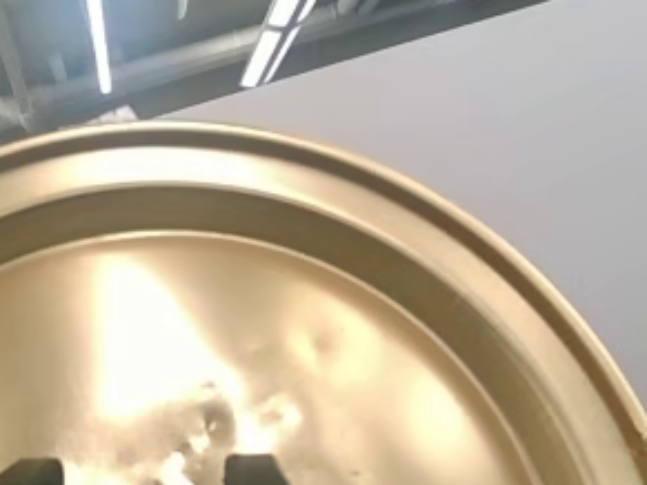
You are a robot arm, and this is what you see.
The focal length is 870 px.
the spot at pixel (167, 50) camera range (feet):
15.1
far object the spot at pixel (223, 47) vs the spot at pixel (528, 23):
spot at pixel (223, 47)
depth of the spot at pixel (332, 30) (feet):
15.6
range the spot at pixel (167, 50) to the spot at pixel (223, 47) (feet):
1.0
the spot at pixel (456, 141) distance to camera (feet):
1.9
